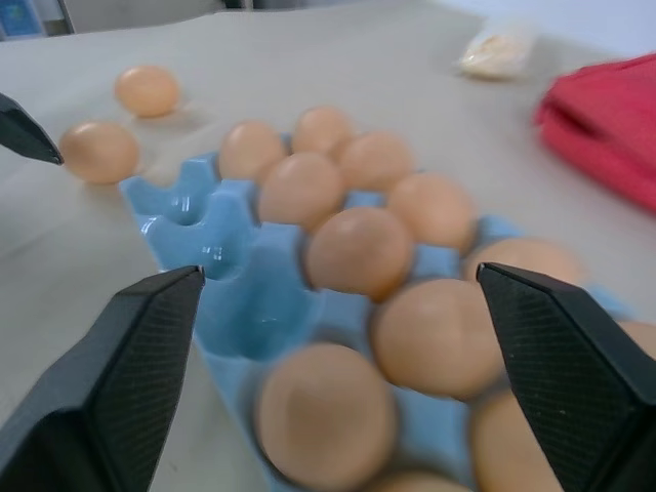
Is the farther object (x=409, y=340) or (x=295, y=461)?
(x=409, y=340)

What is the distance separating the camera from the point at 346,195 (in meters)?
0.20

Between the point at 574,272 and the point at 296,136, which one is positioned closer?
the point at 574,272

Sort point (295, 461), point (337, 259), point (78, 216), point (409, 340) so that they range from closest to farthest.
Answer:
point (295, 461) → point (409, 340) → point (337, 259) → point (78, 216)

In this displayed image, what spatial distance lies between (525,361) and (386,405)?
47 millimetres

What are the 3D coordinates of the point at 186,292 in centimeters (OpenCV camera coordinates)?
(-3.0, 1.0, 8.9)

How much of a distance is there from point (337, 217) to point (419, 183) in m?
0.04

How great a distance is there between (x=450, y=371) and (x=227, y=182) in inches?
5.50

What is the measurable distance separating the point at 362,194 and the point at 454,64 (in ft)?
1.13

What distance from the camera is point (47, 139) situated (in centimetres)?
22.5

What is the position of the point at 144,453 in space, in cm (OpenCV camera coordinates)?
(-3.0, 3.4, 6.6)

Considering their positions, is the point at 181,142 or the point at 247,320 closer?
the point at 247,320

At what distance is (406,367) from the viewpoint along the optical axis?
0.13m

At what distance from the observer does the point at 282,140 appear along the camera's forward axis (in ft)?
0.79

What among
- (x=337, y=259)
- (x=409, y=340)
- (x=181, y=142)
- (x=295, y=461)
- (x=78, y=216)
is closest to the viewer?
(x=295, y=461)

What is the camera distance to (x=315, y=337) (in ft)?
0.47

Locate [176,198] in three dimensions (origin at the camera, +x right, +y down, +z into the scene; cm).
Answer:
(-8.2, -2.6, 22.7)

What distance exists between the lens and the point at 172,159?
29.4cm

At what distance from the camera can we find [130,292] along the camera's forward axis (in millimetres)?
76

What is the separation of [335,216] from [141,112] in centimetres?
24.2

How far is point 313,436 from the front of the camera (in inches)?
4.35

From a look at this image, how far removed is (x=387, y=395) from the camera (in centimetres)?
11.8
